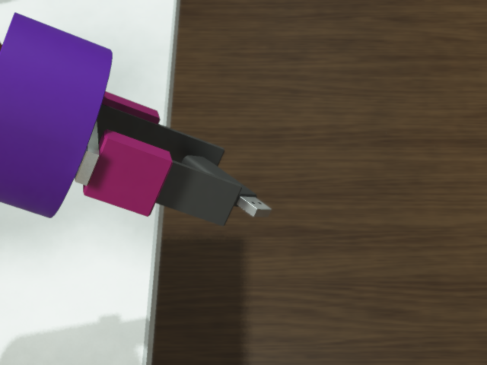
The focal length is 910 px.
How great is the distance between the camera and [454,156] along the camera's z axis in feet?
5.68

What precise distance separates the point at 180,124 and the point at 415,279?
56.3 cm

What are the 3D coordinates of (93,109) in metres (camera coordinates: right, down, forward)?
(-0.064, -0.031, 0.385)

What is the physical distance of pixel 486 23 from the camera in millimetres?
2020

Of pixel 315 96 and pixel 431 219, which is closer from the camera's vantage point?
pixel 431 219

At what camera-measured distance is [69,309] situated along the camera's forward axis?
507mm

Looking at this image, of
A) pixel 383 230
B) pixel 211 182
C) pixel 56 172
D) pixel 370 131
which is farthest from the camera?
pixel 370 131

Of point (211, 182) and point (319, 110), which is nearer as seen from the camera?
point (211, 182)

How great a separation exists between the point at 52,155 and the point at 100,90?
0.114 ft

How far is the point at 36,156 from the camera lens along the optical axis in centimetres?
38.2

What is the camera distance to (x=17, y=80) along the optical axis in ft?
1.23

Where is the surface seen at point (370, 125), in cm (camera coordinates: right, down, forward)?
(25.0, -11.4, 179.1)

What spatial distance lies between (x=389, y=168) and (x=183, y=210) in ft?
4.36

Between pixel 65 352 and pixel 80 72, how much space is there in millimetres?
172

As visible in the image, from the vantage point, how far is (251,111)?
5.959ft

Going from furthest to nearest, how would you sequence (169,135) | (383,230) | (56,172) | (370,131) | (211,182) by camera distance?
(370,131)
(383,230)
(169,135)
(211,182)
(56,172)

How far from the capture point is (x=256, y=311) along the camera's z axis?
4.864 feet

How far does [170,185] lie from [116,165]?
3.0cm

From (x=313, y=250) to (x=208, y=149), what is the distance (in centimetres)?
112.3

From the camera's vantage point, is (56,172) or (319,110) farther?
(319,110)

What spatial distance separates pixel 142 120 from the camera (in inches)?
17.84

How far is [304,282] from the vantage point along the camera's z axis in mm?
1524

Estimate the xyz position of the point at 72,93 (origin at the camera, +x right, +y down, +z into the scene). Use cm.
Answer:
(-7.2, -3.8, 38.4)
